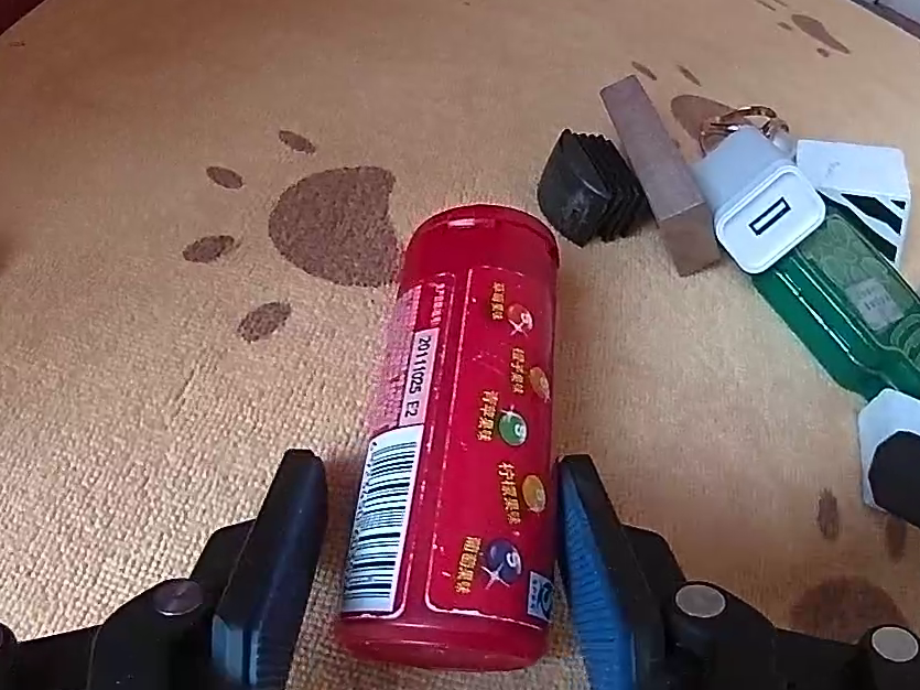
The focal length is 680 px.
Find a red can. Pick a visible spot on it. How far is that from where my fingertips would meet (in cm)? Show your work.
Where the fingertips would meet: pixel (432, 472), depth ≈ 13.1 cm
Red can: pixel (453, 518), depth ≈ 9.9 cm
Forward = object depth - fingertip depth = 9.9 - 13.1 = -3.2 cm
Right of the fingertips ≈ 0.3 cm
Down from the fingertips ≈ -0.1 cm
Distance = √(forward² + right² + down²) = √((-3.2)² + 0.3² + (-0.1)²) = 3.2 cm
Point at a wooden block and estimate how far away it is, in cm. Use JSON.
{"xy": [680, 209], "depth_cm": 16.5}
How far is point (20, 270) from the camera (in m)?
0.145
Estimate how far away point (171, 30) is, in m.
0.223
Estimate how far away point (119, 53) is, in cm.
20.9
